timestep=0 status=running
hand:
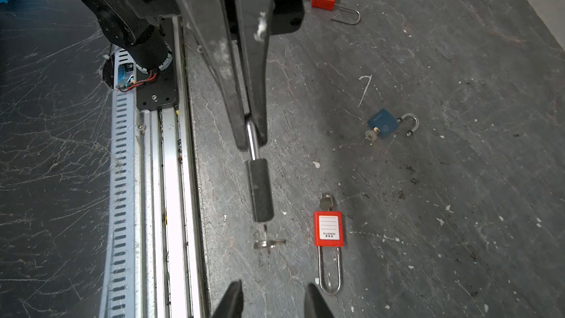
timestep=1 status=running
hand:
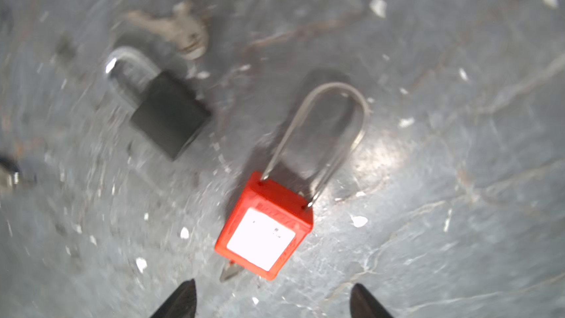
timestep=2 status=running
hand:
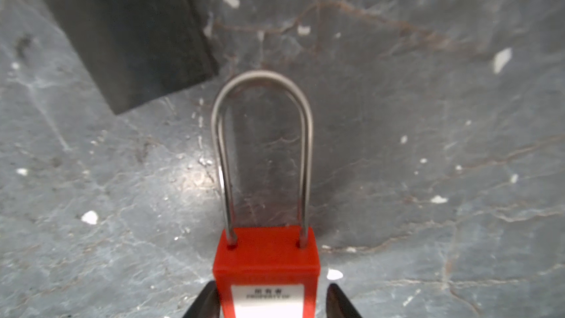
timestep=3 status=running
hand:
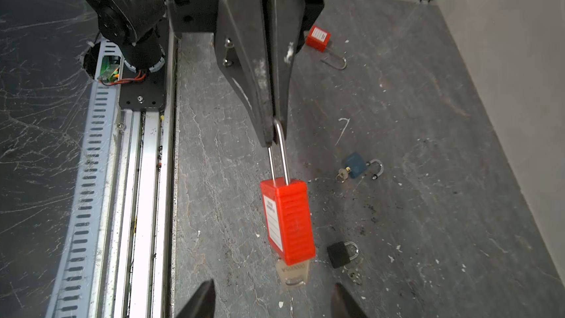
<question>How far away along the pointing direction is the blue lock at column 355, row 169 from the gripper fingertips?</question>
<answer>The blue lock at column 355, row 169: 11.8 in.</answer>
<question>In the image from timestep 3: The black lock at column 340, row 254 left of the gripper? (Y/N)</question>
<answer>N.</answer>
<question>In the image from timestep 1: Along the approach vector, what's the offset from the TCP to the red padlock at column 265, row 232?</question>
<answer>I'd say 1.0 in.</answer>
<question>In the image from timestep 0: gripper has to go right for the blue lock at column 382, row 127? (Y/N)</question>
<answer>Y.</answer>
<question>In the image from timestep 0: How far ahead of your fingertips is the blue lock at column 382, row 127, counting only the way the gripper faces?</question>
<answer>Close to 11.3 in.</answer>
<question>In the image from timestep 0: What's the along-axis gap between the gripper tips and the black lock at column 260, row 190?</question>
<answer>1.1 in.</answer>
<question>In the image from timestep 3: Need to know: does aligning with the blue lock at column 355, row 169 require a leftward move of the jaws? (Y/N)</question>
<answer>N.</answer>
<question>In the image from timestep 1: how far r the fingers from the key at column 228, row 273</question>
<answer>About 3.0 in straight-line.</answer>
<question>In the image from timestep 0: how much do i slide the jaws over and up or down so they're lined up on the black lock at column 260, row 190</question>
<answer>Adjust 0.2 in to the left and 1.2 in up.</answer>
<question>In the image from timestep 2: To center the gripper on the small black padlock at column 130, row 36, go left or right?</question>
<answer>For the small black padlock at column 130, row 36, it's left.</answer>
